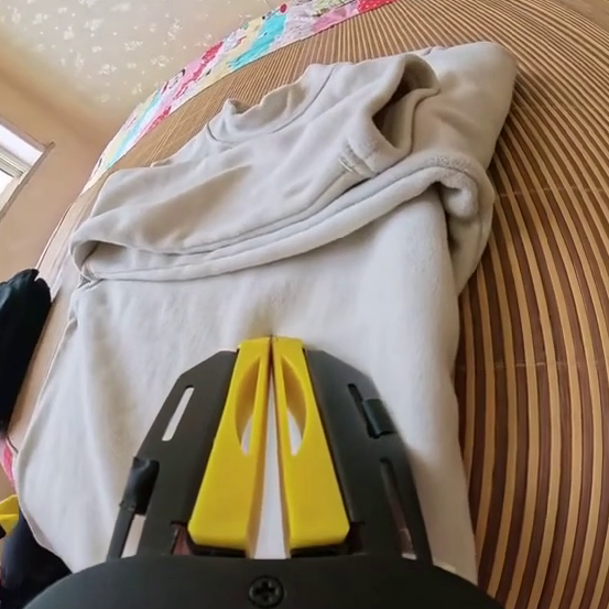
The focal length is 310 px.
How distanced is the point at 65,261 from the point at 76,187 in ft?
4.791

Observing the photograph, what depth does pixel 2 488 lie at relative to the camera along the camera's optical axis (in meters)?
0.932

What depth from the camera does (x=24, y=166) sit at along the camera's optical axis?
147.2cm

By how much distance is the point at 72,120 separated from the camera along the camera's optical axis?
1617 millimetres

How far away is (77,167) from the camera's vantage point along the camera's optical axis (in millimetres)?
1671

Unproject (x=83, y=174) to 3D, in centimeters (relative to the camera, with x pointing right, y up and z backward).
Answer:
(-148.6, 97.2, -169.8)

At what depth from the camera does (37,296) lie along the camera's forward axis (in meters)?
0.555

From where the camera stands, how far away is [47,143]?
150.7cm

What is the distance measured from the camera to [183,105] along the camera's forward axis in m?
0.777

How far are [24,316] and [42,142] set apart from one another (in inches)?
74.49

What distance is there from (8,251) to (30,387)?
1507mm

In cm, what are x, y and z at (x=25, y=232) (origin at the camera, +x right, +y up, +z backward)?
(-164.2, 51.1, -134.8)

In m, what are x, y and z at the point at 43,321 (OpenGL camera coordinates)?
(-0.618, -0.016, -0.562)

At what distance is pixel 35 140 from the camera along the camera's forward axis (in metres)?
1.431

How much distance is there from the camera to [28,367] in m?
0.496
